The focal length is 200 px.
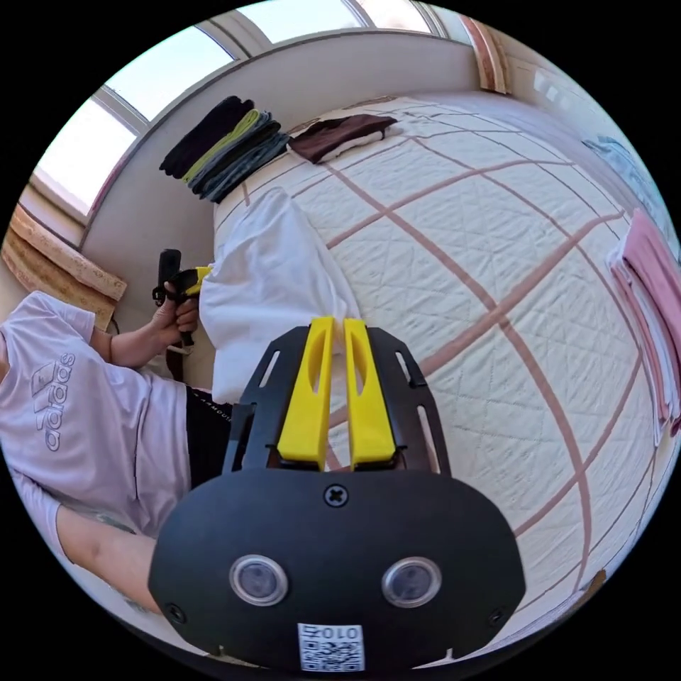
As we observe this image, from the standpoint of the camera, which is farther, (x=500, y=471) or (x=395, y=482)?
(x=500, y=471)

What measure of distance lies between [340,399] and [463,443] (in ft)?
0.364

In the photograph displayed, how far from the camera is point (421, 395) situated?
0.253 feet

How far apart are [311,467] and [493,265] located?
0.228 metres

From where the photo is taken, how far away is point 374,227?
218 millimetres

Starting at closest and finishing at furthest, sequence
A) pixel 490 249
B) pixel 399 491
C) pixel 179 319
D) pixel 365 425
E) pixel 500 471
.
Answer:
pixel 399 491 < pixel 365 425 < pixel 500 471 < pixel 490 249 < pixel 179 319

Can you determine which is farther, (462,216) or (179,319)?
(179,319)

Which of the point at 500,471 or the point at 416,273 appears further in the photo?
the point at 416,273

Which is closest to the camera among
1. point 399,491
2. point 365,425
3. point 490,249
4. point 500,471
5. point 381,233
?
point 399,491

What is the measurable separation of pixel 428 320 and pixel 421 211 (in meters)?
0.153

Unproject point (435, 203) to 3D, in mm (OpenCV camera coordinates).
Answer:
(123, -185, 201)

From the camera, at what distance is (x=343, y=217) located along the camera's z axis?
24.0 centimetres

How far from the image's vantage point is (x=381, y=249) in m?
0.204

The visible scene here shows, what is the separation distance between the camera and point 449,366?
149 millimetres

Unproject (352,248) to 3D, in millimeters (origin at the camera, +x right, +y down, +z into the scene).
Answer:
(14, -115, 217)

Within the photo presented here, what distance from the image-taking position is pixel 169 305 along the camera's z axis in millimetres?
272

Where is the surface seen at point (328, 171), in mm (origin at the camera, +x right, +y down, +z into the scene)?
(-25, -350, 305)

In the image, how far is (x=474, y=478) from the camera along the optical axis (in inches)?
4.52

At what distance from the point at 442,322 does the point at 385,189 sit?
0.737 ft

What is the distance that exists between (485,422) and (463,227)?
206 mm

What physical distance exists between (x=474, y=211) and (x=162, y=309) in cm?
50.7

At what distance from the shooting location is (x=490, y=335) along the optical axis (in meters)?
0.143

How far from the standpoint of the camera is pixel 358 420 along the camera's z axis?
69 millimetres
